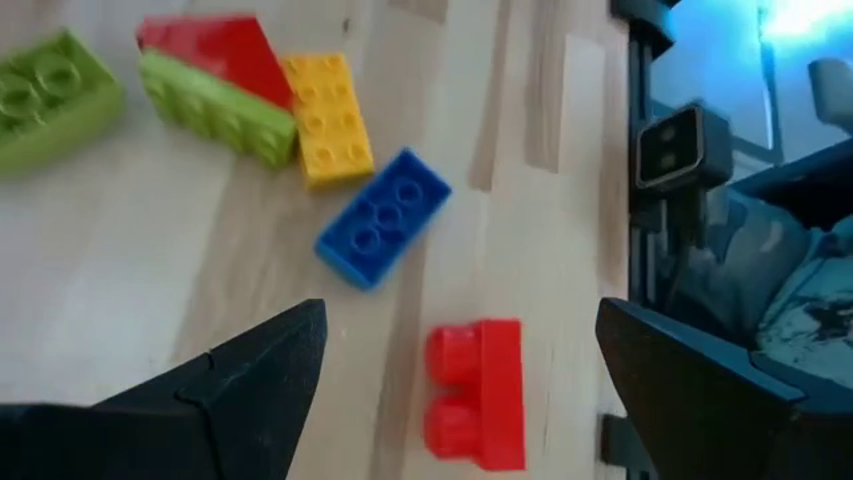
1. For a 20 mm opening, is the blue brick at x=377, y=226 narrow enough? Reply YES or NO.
NO
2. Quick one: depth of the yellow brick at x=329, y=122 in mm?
The camera sees the yellow brick at x=329, y=122 at a depth of 201 mm.
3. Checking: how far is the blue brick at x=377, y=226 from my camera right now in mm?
The estimated depth of the blue brick at x=377, y=226 from the camera is 196 mm.
